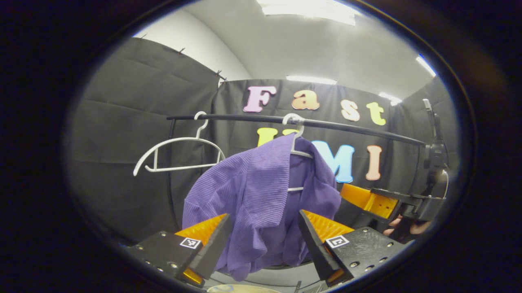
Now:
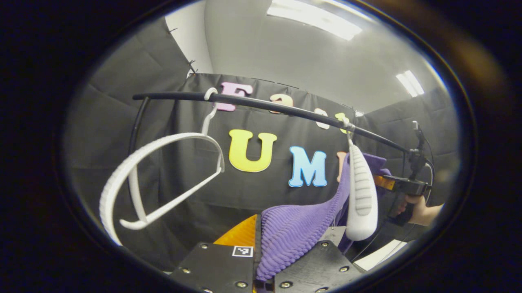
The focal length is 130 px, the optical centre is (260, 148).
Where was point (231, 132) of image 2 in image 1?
[258, 131]
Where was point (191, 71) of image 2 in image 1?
[222, 79]
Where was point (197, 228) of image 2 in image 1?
hidden
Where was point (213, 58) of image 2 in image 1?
[244, 63]
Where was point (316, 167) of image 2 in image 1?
[341, 162]
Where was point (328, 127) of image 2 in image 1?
[357, 119]
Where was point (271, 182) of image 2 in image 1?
hidden
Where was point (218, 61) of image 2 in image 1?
[249, 66]
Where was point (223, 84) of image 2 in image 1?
[249, 88]
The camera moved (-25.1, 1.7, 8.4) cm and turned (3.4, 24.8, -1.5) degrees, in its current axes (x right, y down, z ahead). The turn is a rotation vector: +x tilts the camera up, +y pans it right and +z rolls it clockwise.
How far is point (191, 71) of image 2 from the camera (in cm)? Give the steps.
Match in image 1: (222, 79)
Lens distortion: too large to triangulate
Depth ≈ 97.4 cm
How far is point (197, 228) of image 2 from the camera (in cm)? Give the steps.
Match in image 1: hidden, so can't triangulate
Depth ≈ 66.5 cm
